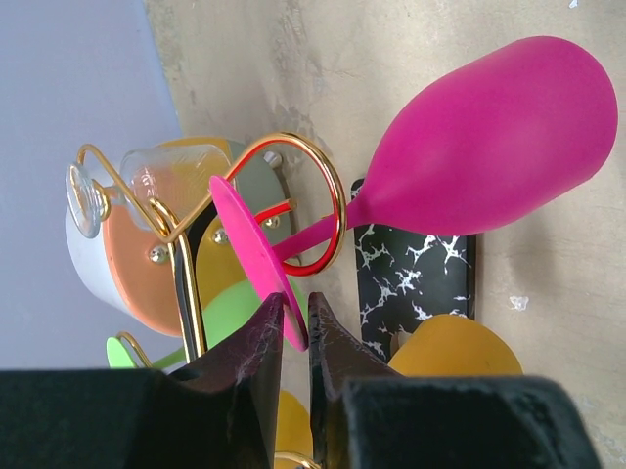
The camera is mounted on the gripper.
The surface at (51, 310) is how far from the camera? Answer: approx. 55.6 cm
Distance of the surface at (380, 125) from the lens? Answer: approx. 41.9 cm
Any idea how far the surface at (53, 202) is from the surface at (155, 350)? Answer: approx. 28.6 cm
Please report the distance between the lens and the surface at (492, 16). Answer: approx. 32.0 cm
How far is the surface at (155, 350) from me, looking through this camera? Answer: approx. 64.7 cm
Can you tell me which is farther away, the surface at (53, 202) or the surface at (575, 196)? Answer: the surface at (53, 202)
